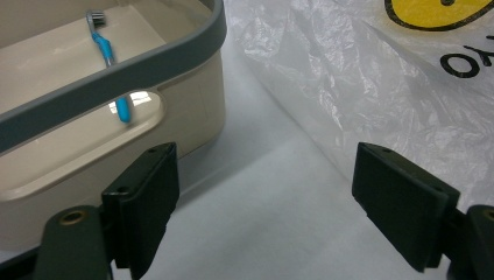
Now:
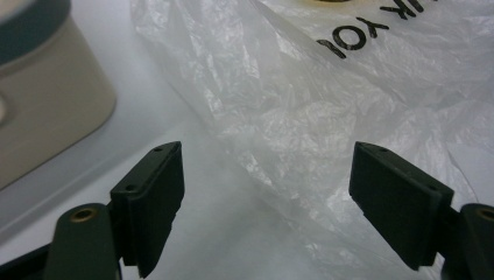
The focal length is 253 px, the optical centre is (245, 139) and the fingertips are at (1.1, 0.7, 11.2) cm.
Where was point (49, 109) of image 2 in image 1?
[188, 117]
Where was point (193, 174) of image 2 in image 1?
[310, 192]
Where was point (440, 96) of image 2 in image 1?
out of view
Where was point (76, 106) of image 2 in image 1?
[204, 118]
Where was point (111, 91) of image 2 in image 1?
[225, 106]
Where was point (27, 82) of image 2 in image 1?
[185, 91]
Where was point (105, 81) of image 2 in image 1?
[224, 96]
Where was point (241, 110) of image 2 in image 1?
[364, 131]
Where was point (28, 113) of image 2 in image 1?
[174, 119]
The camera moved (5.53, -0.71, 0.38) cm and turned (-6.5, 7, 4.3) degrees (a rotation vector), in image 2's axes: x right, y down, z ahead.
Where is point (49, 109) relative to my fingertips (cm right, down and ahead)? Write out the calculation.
In image 1: (188, 117)
Lens distortion: small
Without the rotation = (188, 117) rotated by (6.5, -7, -4.3) degrees = (151, 92)
Shift in x = 151 - 49 = 102 px
Pixels from centre = 151 - 245 = -94 px
Depth = (focal length * move right - pixels from centre * move ahead) / shift = (253 * 5.53 - (-94) * 0.38) / 102 = (1399.09 - (-35.72)) / 102 = 1434.81 / 102 = 14.1 cm
Right of the camera: about -11.1 cm
Down from the camera: about -1.7 cm
Offset = (right, down, depth) - fingertips = (-11.1, -1.7, 14.1) - (1.1, 0.7, 11.2) = (-12.2, -2.4, 2.9) cm
Would closing now pinch that exact spot? no
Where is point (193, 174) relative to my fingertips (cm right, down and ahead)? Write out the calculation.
In image 1: (310, 192)
Lens distortion: small
Without the rotation = (310, 192) rotated by (6.5, -7, -4.3) degrees = (280, 158)
Shift in x = 280 - 193 = 87 px
Pixels from centre = 280 - 245 = 35 px
Depth = (focal length * move right - pixels from centre * move ahead) / shift = (253 * 5.53 - 35 * 0.38) / 87 = (1399.09 - 13.3) / 87 = 1385.79 / 87 = 15.9 cm
Right of the camera = (x - centre x) * depth / focal length = (193 - 245) * 15.9 / 253 = -3.3 cm
Down from the camera = (y - centre y) * depth / focal length = (174 - 139) * 15.9 / 253 = 2.2 cm
Offset = (right, down, depth) - fingertips = (-3.3, 2.2, 15.9) - (1.1, 0.7, 11.2) = (-4.4, 1.5, 4.7) cm
Would closing now pinch that exact spot? no
